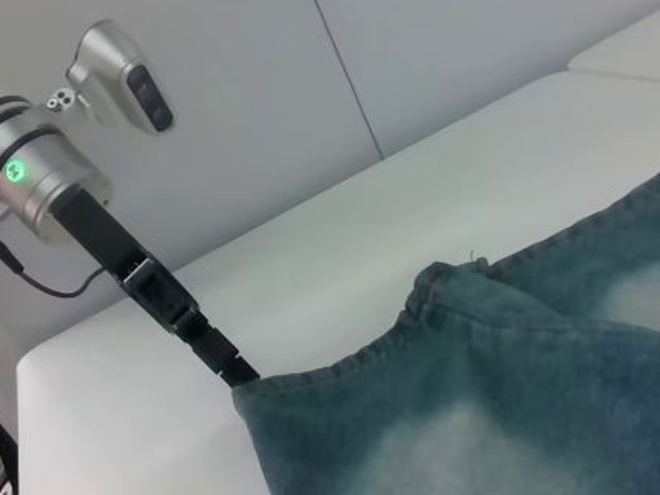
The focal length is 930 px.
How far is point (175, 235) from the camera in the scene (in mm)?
875

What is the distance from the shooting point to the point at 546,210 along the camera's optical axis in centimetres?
65.5

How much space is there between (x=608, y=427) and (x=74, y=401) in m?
0.43

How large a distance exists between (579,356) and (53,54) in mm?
534

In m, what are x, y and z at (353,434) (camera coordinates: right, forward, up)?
(0.013, 0.506, -0.100)

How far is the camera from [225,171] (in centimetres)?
87.2

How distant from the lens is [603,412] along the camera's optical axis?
42.2 cm

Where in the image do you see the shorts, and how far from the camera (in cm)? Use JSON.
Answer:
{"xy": [537, 440], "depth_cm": 43.6}

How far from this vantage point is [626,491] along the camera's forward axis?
38.5 cm

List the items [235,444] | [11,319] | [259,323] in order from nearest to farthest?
[235,444] → [259,323] → [11,319]

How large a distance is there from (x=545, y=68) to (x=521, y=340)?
52.6 cm

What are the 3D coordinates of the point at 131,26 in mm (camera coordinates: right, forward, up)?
(-172, 802, 191)

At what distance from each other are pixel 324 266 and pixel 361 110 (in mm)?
219

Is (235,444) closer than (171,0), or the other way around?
(235,444)

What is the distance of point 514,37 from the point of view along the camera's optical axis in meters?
0.92

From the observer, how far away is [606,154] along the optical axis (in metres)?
0.70

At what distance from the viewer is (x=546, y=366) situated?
464 mm

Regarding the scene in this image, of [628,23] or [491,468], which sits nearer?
[491,468]
